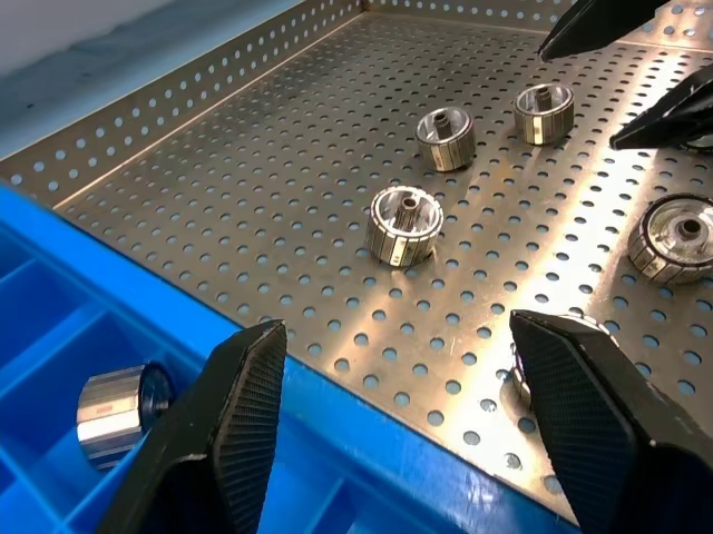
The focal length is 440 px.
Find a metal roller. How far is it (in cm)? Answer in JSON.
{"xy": [407, 216], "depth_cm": 26.7}
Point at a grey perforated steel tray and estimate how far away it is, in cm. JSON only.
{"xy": [241, 199], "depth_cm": 35.1}
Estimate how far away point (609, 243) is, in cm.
26.3
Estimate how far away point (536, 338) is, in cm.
9.4
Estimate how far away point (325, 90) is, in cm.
44.7
